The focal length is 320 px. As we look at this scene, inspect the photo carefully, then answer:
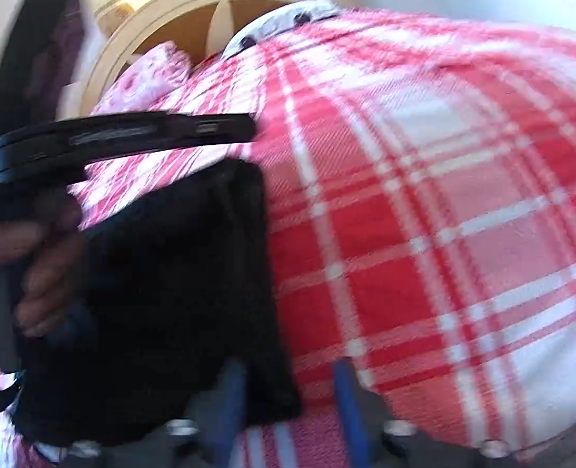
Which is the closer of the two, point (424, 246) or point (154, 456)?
point (154, 456)

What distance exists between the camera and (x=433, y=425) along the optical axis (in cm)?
9.8

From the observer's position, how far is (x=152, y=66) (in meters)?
1.243

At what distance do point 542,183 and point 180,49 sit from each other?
1947 mm

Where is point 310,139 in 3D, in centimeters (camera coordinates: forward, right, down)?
(21.7, 1.6, -6.5)

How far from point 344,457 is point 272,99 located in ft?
1.493

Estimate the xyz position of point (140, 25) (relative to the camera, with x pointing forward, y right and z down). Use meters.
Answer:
(1.436, -0.826, -1.239)

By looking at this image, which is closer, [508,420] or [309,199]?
[508,420]

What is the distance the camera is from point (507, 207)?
0.429ft

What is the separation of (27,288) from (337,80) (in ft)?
1.393

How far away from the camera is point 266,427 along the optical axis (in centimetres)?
12.4

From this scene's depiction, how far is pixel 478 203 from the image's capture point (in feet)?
0.452

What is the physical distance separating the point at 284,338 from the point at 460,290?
0.268 feet

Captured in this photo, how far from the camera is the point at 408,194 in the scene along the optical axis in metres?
0.156

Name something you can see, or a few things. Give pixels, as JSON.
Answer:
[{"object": "pants", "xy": [173, 298]}]

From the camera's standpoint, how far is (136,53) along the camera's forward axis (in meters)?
1.542

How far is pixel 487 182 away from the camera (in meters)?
0.141

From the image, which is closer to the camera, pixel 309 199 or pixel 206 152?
pixel 309 199
